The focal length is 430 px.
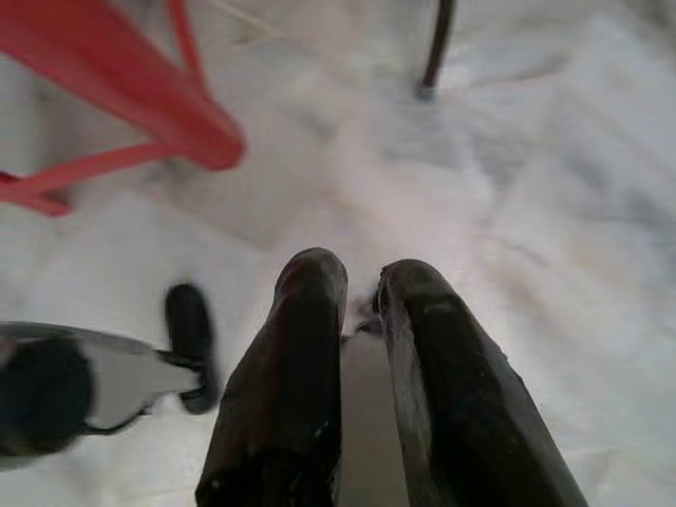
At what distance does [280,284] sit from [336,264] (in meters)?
0.01

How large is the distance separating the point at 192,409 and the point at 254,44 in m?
0.56

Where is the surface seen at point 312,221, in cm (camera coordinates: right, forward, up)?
(-3.7, 66.3, 4.3)

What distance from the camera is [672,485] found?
0.64 metres

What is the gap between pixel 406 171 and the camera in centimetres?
66.3

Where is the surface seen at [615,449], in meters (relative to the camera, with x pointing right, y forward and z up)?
(0.425, 0.645, -0.304)

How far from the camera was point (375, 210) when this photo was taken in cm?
66.2

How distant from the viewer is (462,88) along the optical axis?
2.179ft

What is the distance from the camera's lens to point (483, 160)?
661 mm

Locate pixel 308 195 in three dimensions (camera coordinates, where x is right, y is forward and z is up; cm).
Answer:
(-4.2, 66.5, 8.3)

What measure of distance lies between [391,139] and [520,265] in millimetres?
279

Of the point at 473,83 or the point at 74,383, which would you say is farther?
the point at 473,83

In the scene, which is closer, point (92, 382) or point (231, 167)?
point (92, 382)

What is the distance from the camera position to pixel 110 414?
0.37 metres

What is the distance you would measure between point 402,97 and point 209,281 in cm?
41.7

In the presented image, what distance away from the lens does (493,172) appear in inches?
25.99

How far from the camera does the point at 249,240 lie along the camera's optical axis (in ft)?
2.18

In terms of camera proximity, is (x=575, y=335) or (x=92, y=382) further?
(x=575, y=335)

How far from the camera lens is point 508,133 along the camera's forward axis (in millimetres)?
662

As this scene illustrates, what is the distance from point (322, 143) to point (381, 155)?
94 mm

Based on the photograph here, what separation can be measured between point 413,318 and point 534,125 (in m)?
0.70
